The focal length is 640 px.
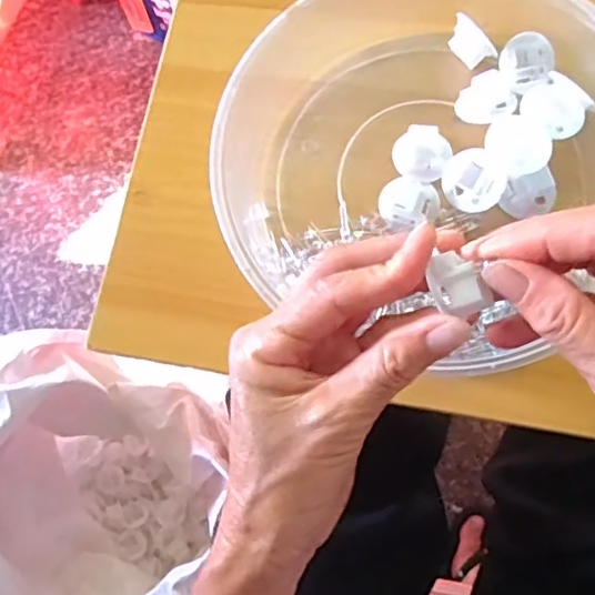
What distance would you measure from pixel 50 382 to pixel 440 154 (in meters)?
0.394

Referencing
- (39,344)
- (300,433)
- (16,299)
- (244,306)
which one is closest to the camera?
(300,433)

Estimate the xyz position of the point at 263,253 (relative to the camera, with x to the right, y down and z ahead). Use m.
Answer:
(-0.019, -0.025, 0.357)

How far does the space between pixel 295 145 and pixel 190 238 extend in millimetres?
82

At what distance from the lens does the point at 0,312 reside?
0.909 metres

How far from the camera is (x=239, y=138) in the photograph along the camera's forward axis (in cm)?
37.8

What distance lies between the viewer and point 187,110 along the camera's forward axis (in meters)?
0.384

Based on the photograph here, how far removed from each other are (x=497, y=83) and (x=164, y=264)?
213 mm

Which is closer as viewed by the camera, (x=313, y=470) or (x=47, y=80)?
(x=313, y=470)

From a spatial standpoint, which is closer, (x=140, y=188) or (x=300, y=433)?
(x=300, y=433)

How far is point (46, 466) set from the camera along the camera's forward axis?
0.663m

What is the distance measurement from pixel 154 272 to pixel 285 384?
0.150m

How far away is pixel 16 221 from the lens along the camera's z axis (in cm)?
94.2

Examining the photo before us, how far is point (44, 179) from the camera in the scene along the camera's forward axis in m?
0.955

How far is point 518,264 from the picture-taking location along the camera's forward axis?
0.721 feet

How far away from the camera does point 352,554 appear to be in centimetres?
41.6

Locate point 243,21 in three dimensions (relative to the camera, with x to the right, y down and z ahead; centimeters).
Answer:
(-3.4, -17.4, 40.2)

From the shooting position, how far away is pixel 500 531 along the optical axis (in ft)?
1.624

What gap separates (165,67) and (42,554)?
492mm

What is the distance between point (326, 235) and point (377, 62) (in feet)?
0.383

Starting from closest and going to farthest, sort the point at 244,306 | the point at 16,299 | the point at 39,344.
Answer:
the point at 244,306 < the point at 39,344 < the point at 16,299

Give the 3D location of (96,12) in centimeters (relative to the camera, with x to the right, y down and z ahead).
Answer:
(-32.3, -45.7, 102.2)

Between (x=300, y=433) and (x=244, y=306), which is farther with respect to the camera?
(x=244, y=306)
